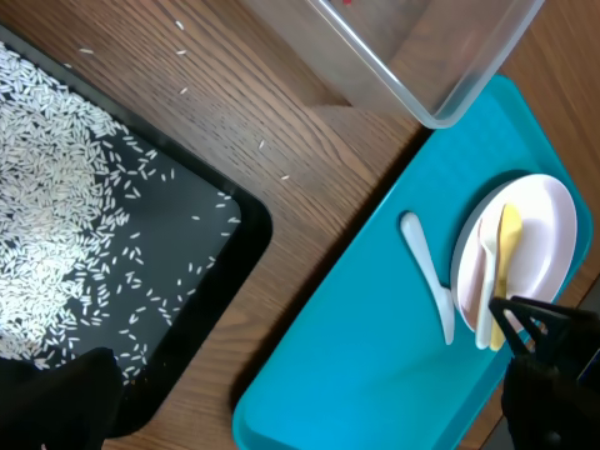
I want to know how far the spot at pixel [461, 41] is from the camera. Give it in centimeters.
35.4 centimeters
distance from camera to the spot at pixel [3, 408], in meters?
0.065 meters
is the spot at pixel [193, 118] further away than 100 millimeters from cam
yes
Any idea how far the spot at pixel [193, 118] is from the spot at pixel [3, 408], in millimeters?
236 millimeters
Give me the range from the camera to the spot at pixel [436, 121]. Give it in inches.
9.4 inches
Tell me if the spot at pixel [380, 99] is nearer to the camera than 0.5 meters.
yes
